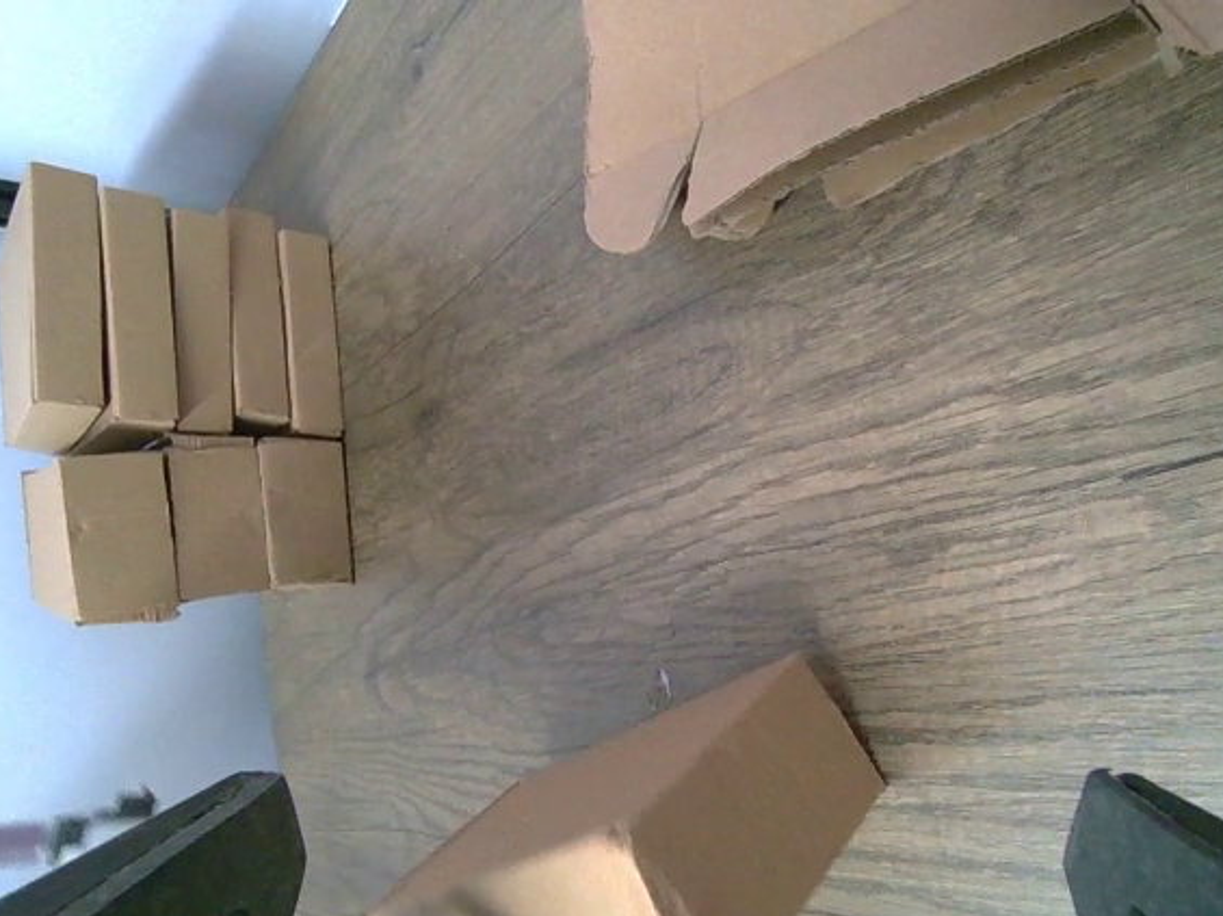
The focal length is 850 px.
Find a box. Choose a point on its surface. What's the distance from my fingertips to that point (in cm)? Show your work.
Where the fingertips would meet: at (685, 824), depth ≈ 9.5 cm
Box: at (100, 540), depth ≈ 46.3 cm
Forward = object depth - fingertip depth = 46.3 - 9.5 = 36.8 cm
Right of the fingertips ≈ -31.8 cm
Down from the fingertips ≈ -2.3 cm
Distance = sqrt(forward^2 + right^2 + down^2) = sqrt(36.8^2 + (-31.8)^2 + (-2.3)^2) = 48.7 cm
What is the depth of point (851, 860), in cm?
27.7
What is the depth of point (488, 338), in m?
0.424
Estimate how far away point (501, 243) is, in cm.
41.2
